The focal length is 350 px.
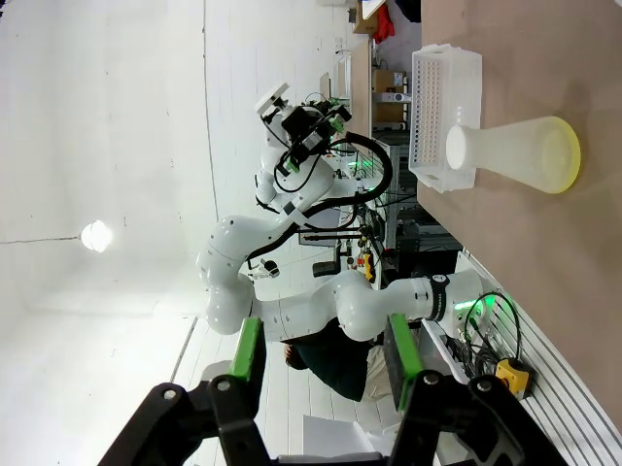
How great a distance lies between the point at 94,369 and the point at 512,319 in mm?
3362

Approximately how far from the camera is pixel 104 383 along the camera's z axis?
2556mm

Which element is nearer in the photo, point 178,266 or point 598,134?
point 598,134

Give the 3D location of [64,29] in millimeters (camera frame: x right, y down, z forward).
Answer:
(-3395, -2836, 3304)

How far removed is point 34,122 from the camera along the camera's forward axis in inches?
134.46

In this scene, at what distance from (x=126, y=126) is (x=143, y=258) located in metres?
1.868

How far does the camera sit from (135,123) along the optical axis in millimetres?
3998

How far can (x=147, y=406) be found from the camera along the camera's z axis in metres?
0.085

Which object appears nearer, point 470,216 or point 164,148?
point 470,216

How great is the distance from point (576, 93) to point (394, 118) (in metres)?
3.802

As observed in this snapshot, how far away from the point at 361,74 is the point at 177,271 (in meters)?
3.602

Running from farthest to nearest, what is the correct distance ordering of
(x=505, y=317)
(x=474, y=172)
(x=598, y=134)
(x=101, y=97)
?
(x=101, y=97) → (x=505, y=317) → (x=474, y=172) → (x=598, y=134)

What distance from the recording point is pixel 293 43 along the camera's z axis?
3955mm

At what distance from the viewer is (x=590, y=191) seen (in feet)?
1.093

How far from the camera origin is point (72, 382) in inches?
97.57

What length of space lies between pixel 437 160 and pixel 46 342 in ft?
13.095

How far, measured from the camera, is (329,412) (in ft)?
7.460

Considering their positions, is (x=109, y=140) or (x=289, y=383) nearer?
(x=289, y=383)

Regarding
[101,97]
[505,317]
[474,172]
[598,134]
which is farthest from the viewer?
[101,97]

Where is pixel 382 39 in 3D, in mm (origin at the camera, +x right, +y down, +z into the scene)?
(921, -2641, 4118)

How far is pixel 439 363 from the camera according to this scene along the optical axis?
1012mm

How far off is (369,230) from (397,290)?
1476mm

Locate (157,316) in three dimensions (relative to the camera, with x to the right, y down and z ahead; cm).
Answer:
(-169.2, 87.0, 350.9)
